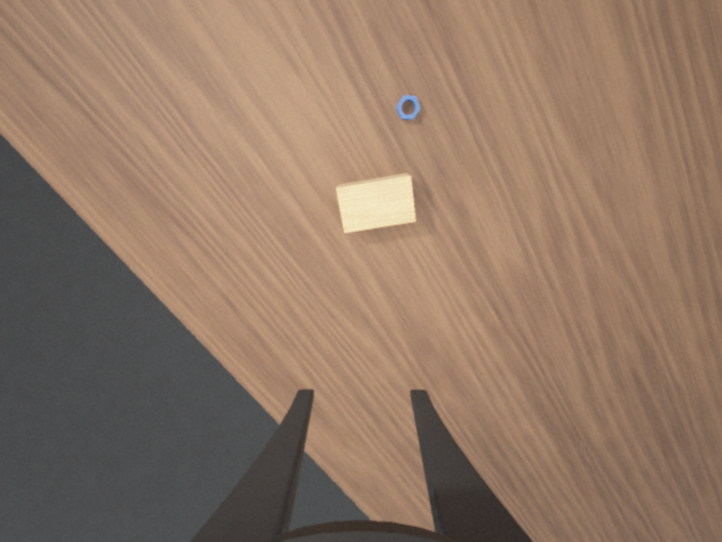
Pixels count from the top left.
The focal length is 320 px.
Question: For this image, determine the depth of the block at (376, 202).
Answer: Somewhere near 20.5cm.

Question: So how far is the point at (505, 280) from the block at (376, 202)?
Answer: approx 12.2cm

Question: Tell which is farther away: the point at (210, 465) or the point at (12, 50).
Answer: The point at (210, 465) is further.

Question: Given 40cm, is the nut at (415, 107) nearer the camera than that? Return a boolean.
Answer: true

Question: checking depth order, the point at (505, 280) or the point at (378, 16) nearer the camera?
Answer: It's the point at (378, 16).

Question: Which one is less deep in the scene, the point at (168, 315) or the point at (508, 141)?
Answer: Looks like the point at (508, 141).

